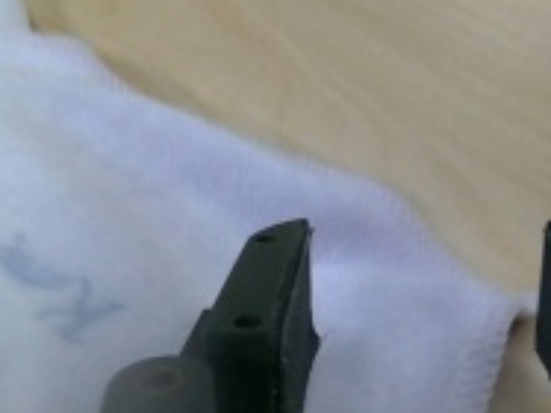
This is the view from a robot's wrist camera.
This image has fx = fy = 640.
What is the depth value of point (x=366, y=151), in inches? Approximately 7.2 inches.
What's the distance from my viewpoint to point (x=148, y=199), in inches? Approximately 6.8 inches.
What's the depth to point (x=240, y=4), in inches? Approximately 9.2 inches.
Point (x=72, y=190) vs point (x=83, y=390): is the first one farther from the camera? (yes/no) Yes.
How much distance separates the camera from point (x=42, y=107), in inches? Approximately 7.6 inches.
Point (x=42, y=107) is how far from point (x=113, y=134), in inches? Approximately 0.9 inches.
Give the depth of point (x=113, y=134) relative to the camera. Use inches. Approximately 7.4 inches.
